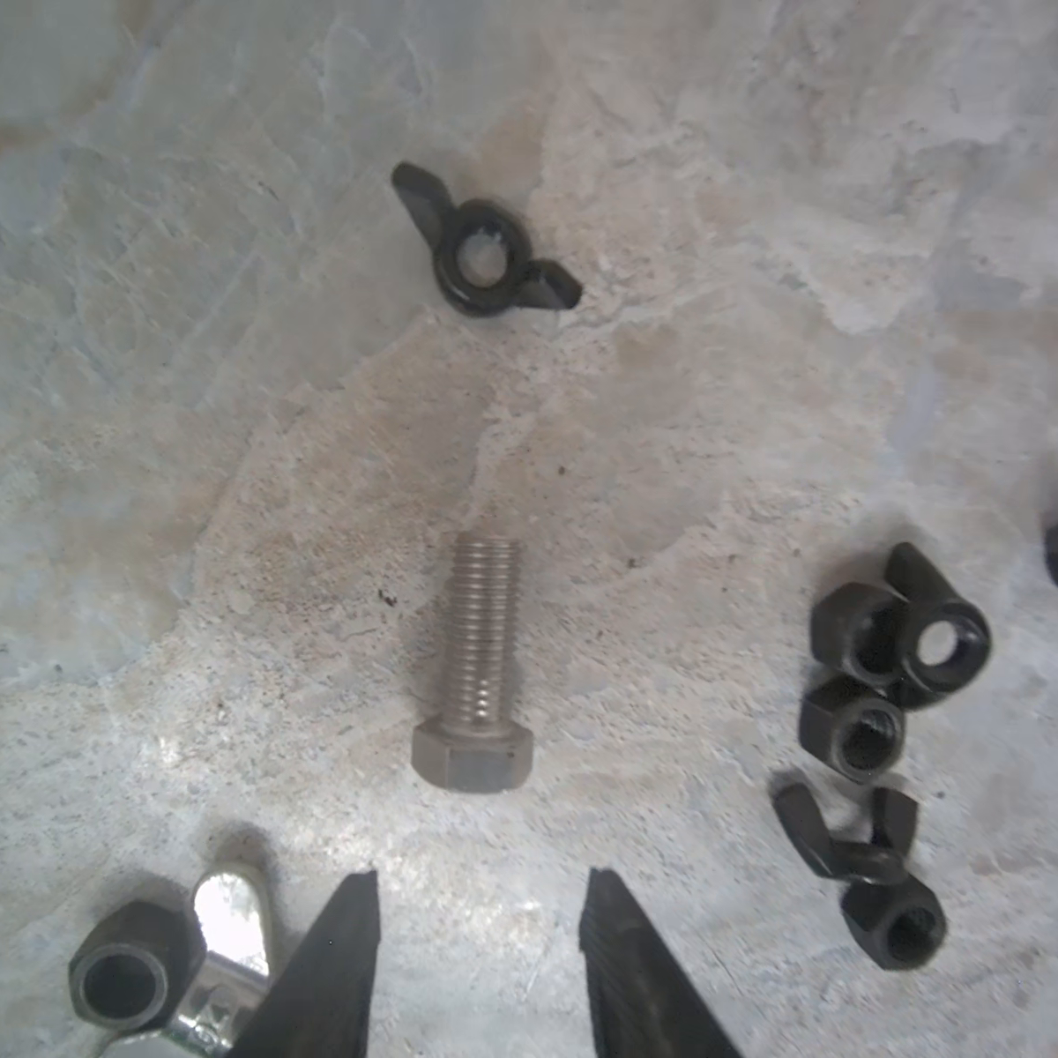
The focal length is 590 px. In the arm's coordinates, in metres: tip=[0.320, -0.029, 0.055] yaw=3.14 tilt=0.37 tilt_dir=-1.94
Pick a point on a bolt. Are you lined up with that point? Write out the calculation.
Bolt: pixel (473, 751)
Spot straight below the gripper: (455, 776)
Offset right in the picture ≈ 0.005 m
Offset up in the picture ≈ 0.005 m
Picture right, in the arm's axes = (cos(yaw), sin(yaw)) = (cos(3.14), sin(3.14)) = (-1.000, 0.002)
Picture up, in the arm's axes = (-sin(yaw), cos(yaw)) = (-0.002, -1.000)
Move = offset right × picture right + offset up × picture up = 0.005 × (-1.000, 0.002) + 0.005 × (-0.002, -1.000) = (-0.005, -0.005) m
New position = tip + move = (0.320, -0.029) + (-0.005, -0.005) = (0.315, -0.034) m
Length of the move = √((-0.005)² + (-0.005)²) = 0.007 m
Lined up (within 0.02 m)? 0.007 < 0.02, so yes
